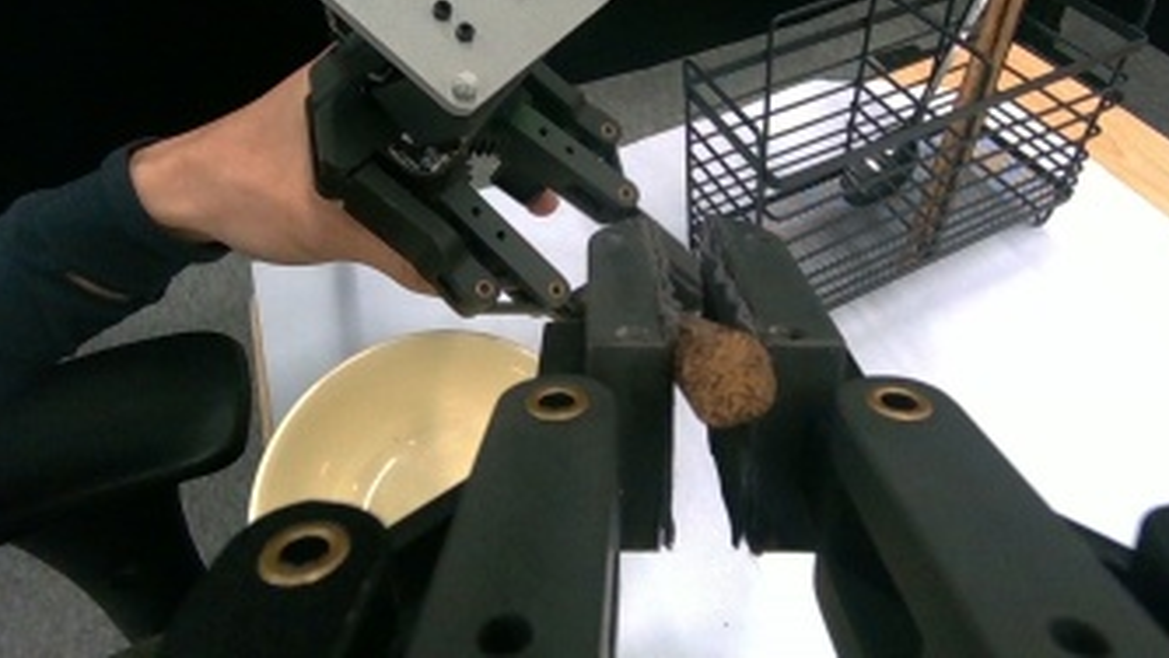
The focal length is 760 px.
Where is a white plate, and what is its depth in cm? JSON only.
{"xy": [379, 439], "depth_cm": 29.7}
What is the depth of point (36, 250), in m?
0.268
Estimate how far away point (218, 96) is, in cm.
113.8
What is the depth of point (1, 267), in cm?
26.9
